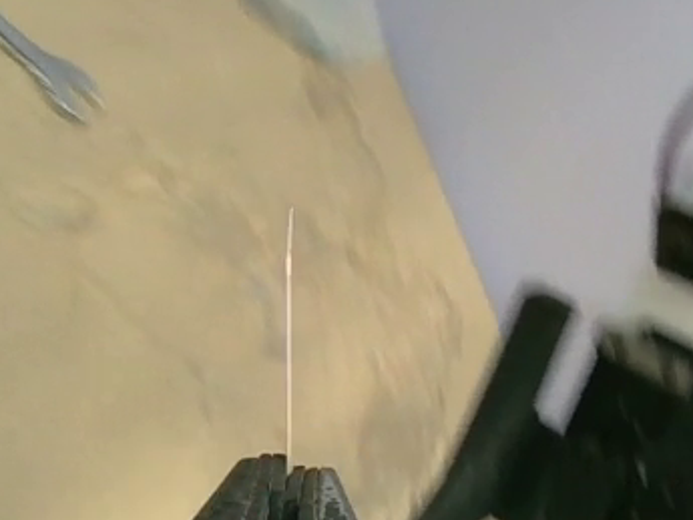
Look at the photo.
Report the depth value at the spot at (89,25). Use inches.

19.9 in

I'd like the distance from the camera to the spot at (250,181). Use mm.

585 mm

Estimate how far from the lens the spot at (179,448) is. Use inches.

17.5 in

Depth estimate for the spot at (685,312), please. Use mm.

316 mm

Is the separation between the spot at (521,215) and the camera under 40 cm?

no

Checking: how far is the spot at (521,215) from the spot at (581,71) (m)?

0.144 m

